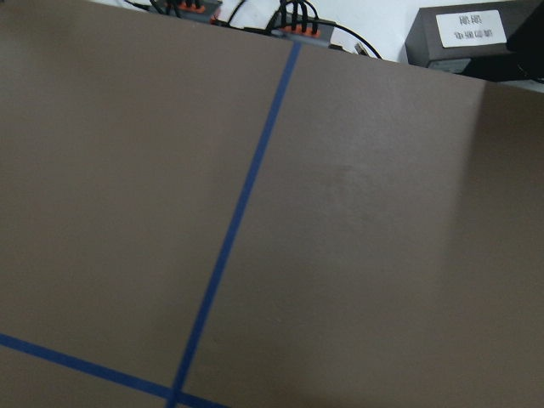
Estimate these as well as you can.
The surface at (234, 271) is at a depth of 16 inches.
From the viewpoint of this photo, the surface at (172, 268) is 16 inches away.
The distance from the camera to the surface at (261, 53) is 18 inches.
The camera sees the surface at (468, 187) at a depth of 16 inches.
